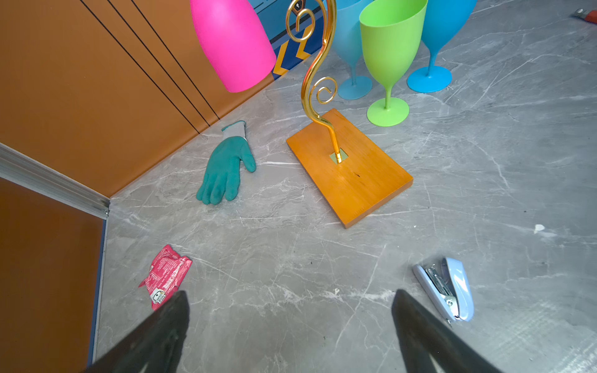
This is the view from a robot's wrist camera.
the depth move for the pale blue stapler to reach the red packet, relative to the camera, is farther
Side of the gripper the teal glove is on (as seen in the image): left
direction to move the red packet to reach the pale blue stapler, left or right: right
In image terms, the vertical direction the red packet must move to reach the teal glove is up.
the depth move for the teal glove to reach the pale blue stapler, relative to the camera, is closer
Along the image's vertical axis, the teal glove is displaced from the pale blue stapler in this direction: up.
